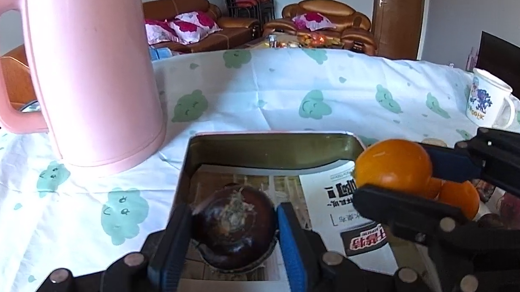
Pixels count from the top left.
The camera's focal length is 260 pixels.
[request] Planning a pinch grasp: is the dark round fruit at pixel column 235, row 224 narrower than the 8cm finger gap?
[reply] yep
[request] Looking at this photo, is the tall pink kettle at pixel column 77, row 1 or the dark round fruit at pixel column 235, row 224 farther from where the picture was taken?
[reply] tall pink kettle
